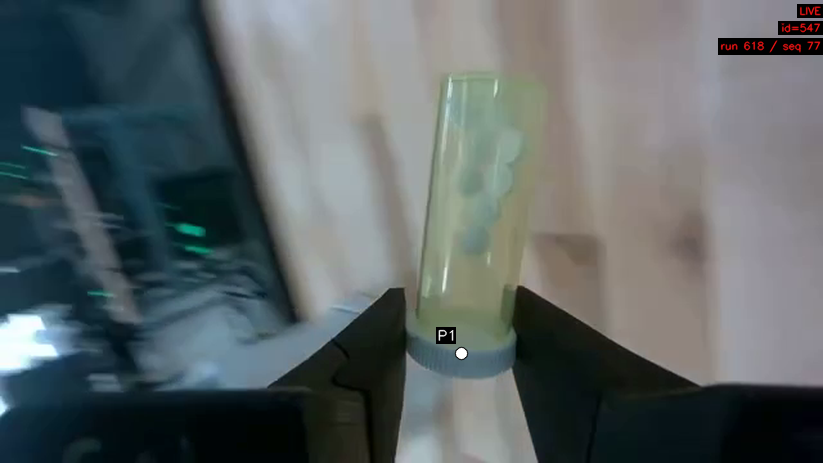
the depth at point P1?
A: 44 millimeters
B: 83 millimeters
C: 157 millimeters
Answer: B: 83 millimeters
